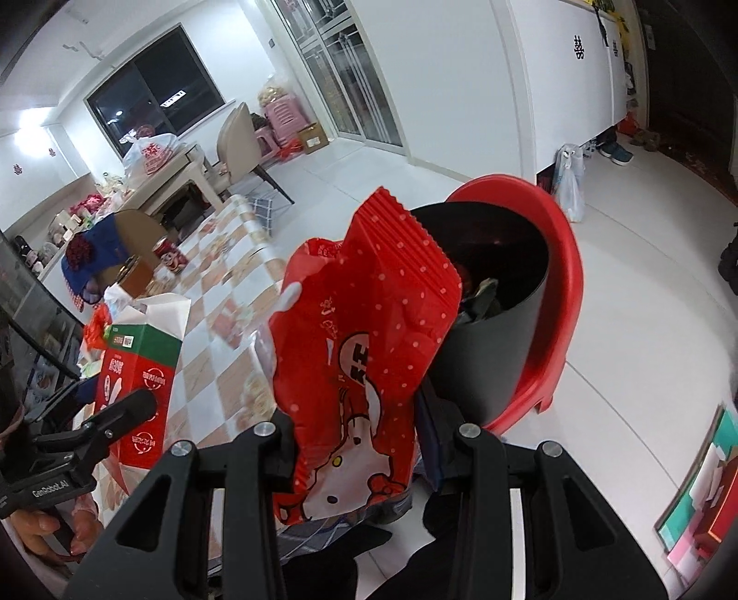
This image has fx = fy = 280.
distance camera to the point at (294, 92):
91.2 inches
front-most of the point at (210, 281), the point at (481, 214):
The point at (481, 214)
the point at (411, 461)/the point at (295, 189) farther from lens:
The point at (295, 189)
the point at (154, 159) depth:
40.3 inches
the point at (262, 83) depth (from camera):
92.5 inches
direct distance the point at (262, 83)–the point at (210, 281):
127.0 inches
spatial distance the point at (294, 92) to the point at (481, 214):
119.3 inches
